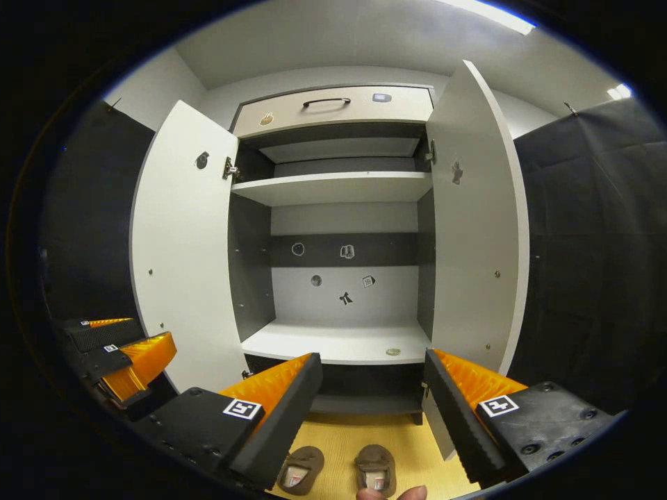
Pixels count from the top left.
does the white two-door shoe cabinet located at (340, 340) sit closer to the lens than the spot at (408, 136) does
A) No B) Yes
A) No

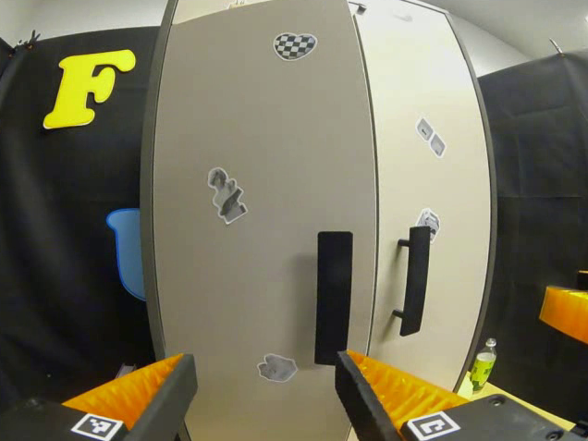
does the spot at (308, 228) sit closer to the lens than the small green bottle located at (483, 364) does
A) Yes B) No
A) Yes

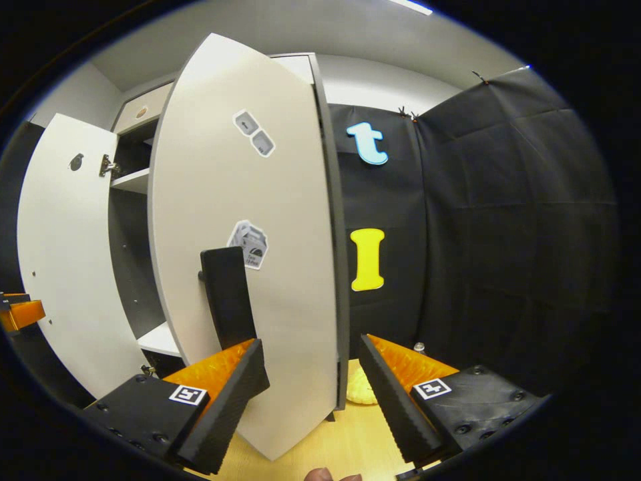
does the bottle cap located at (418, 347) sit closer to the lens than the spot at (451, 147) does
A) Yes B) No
A) Yes

